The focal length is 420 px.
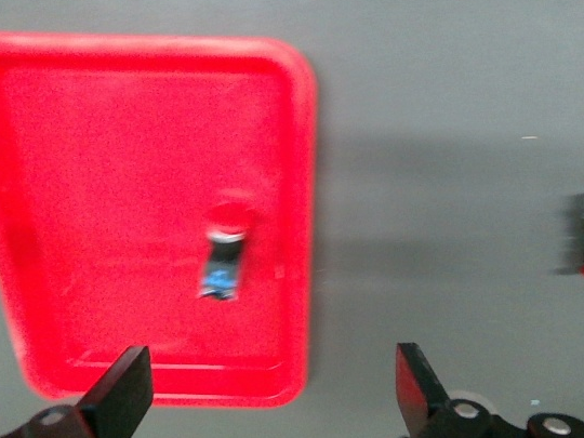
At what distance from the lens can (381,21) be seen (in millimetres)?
308

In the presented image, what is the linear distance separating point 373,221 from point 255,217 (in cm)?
10.3

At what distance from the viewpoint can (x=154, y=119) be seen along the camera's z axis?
1.107 feet

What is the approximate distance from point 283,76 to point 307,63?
2.7 centimetres

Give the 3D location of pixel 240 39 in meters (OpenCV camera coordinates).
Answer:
(-0.037, -0.128, 0.297)

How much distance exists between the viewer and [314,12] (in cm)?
30.6

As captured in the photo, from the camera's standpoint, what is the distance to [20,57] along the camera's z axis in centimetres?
31.0

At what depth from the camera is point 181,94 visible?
330 mm

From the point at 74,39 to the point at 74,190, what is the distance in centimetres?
12.4

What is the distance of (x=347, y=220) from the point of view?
14.46 inches

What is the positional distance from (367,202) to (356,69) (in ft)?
0.361

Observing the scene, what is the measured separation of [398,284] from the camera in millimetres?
390

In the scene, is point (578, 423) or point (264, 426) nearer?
point (578, 423)

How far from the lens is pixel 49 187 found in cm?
36.0

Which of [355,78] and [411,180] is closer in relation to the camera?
[355,78]

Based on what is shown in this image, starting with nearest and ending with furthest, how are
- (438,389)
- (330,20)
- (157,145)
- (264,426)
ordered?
(438,389), (330,20), (157,145), (264,426)

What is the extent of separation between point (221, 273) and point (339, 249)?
0.350ft

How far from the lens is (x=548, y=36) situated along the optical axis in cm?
30.9

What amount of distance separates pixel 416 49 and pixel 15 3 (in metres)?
0.300

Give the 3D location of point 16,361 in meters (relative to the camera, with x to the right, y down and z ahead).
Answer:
(-0.281, 0.146, 0.432)

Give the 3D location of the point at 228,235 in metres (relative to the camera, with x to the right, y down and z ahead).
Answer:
(-0.050, 0.013, 0.335)

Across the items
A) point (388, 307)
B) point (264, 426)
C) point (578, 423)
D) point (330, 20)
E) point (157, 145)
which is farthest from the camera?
point (264, 426)

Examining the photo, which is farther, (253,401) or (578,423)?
(253,401)
